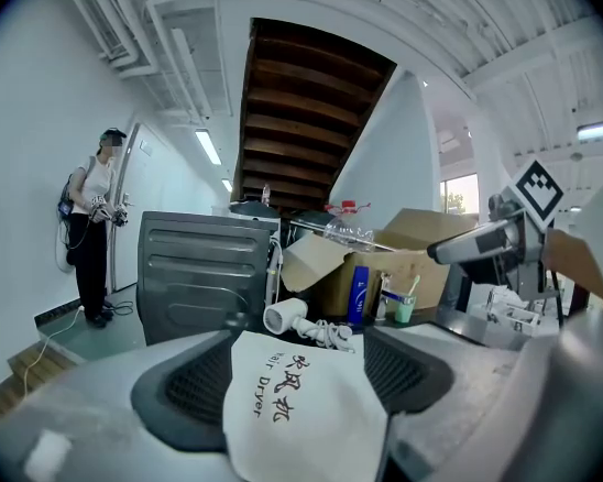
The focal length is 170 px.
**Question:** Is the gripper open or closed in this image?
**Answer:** The gripper is open, with its two dark jaws apart.

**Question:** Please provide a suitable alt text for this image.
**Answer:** A wide-angle view from a gripper facing a white hair dryer and a handwritten label beneath a wooden staircase.

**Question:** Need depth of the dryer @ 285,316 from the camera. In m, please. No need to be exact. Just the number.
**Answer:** 0.4

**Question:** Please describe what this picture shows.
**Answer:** The picture is a wide-angle indoor view of a gripper in front of a white sheet labelled "Hair Dryer", with a white hair dryer, an open cardboard box and assorted items beyond it, a wooden staircase overhead, and a person standing at the left.

